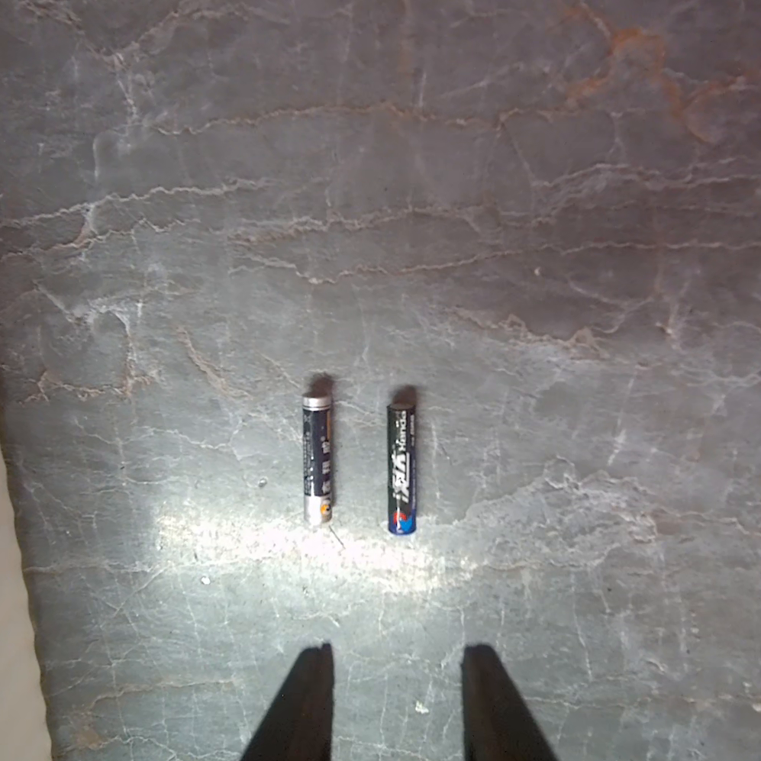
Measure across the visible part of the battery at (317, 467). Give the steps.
Actual size ≈ 4.3 cm
Edges: (317, 395), (317, 523)
Size in pixels = 523 - 395 = 128 px
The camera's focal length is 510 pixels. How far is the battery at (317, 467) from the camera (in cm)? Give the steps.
Distance from the camera = focal length * actual size / size in pixels = 510 * 4.3 / 128 = 17.1 cm
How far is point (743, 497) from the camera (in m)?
0.18
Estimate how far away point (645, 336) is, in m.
0.17
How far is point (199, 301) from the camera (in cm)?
17.3
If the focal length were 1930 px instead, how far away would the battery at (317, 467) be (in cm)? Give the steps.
Distance from the camera = focal length * actual size / size in pixels = 1930 * 4.3 / 128 = 64.8 cm
